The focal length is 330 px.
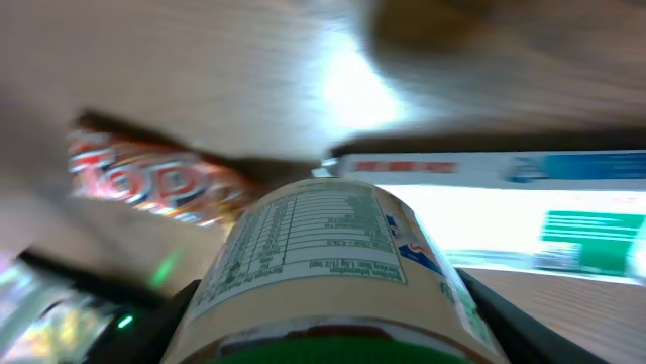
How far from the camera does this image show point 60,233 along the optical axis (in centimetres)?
38.2

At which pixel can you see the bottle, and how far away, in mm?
(323, 252), 59 mm

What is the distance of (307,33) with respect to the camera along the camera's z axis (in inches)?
5.19

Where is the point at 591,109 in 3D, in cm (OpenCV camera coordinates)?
(9.9, -2.6, 11.8)

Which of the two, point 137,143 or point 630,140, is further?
point 137,143

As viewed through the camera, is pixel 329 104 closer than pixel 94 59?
Yes

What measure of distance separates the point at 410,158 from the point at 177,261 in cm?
27.6

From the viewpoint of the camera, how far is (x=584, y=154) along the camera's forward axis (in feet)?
0.412

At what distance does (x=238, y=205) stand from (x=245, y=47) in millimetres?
91

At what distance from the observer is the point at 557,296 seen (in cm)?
19.2

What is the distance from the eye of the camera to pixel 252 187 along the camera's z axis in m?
0.201

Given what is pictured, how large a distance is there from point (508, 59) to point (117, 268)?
45.6 cm

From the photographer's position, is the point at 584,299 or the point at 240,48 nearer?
the point at 240,48

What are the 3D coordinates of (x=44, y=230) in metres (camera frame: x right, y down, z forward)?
(-0.330, 0.059, 0.389)

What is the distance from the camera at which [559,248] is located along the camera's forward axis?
0.135 meters

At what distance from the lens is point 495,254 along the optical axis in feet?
0.490

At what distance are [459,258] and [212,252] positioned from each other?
214mm

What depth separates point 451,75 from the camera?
125mm
